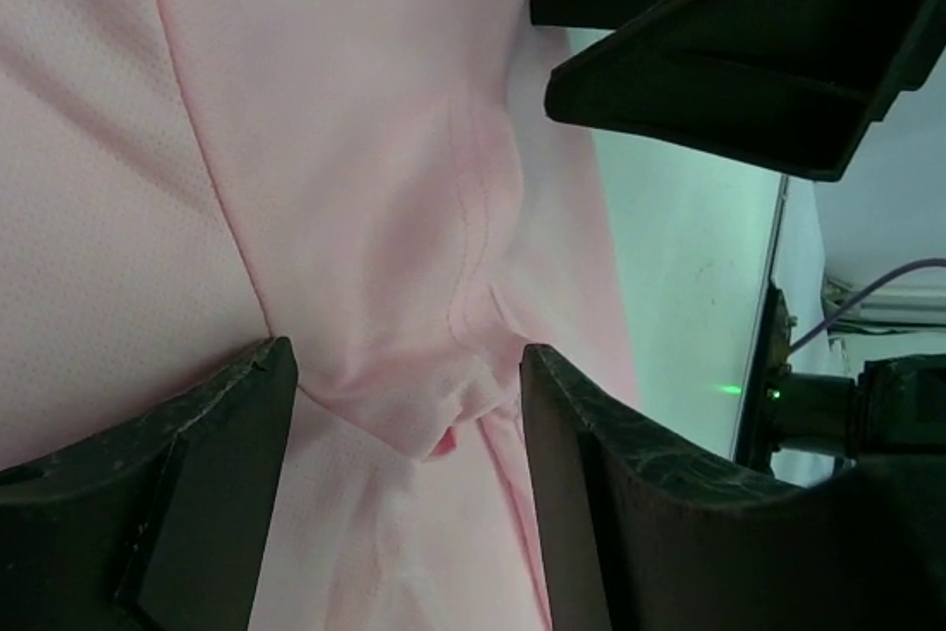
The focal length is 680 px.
the pink cloth @ (219, 107) lateral offset from jaws (centimeters; use signs: + is right): -3.7
remaining stroke from the gripper tips to the pink cloth @ (219, 107) (centimeters): 3.2
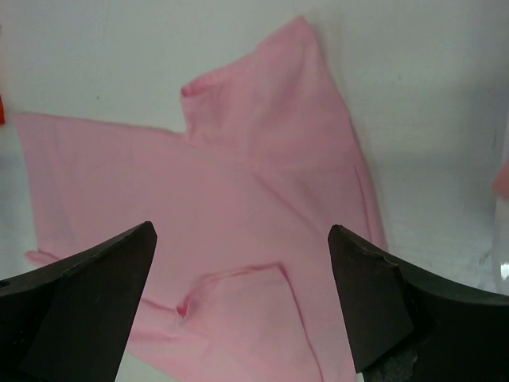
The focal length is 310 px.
remaining stroke from the gripper tips to the pink cloth @ (242, 194) (centimeters): 11.7
